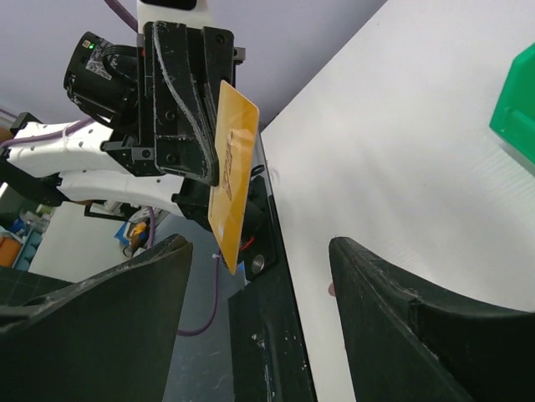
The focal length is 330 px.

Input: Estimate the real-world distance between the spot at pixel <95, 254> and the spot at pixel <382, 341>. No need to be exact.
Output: 2547 mm.
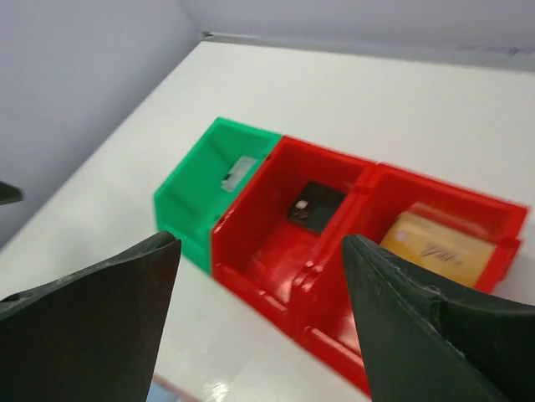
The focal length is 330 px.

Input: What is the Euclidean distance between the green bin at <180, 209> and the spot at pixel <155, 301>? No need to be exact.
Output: 341 mm.
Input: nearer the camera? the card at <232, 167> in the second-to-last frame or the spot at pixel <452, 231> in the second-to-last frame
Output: The card at <232, 167> in the second-to-last frame.
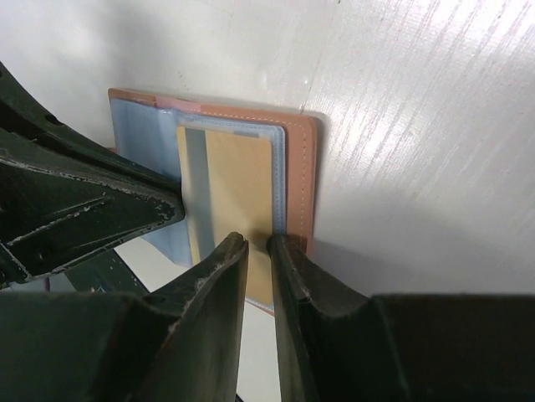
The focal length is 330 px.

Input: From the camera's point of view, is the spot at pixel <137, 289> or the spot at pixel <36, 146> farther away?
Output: The spot at pixel <137, 289>.
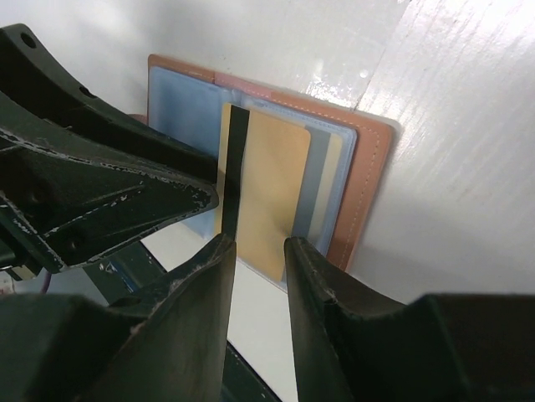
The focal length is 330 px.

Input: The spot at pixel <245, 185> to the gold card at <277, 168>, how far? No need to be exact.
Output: 25 mm.
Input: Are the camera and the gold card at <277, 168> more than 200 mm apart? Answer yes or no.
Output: No.
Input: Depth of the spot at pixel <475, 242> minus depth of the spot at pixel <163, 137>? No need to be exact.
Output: -59 mm.
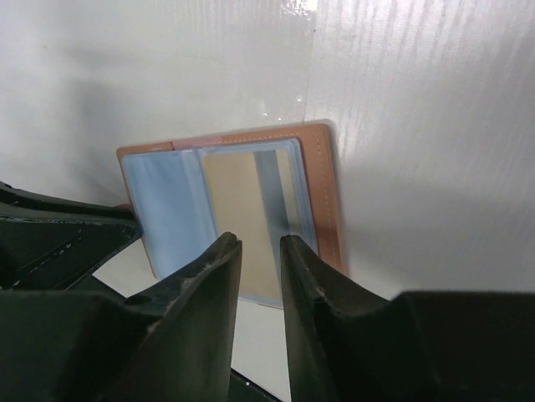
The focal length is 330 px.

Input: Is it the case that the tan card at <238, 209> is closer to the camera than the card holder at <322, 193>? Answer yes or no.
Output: No.
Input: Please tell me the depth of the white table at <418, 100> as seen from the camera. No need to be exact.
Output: 122 mm.
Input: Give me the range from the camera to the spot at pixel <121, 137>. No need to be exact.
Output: 226 mm.
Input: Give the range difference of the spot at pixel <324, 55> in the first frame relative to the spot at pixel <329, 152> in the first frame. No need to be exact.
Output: 183 mm.
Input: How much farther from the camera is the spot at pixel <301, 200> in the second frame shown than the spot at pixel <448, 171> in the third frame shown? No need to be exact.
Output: 302 mm.
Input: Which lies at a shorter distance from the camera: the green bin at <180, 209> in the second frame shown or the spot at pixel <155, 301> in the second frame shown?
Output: The spot at pixel <155, 301> in the second frame shown.
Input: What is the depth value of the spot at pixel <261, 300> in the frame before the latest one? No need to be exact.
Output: 205 mm.
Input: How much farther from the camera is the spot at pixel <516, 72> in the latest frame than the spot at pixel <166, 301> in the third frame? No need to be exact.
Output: 33 mm.
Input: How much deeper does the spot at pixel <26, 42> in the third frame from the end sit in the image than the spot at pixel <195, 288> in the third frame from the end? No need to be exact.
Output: 215 mm.
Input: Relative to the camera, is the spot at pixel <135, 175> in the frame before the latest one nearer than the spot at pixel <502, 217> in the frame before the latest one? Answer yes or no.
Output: No.
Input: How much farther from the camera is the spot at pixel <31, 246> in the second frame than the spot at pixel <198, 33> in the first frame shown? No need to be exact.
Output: 384 mm.
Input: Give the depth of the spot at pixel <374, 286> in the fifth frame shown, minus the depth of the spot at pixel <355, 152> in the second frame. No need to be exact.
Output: -267 mm.
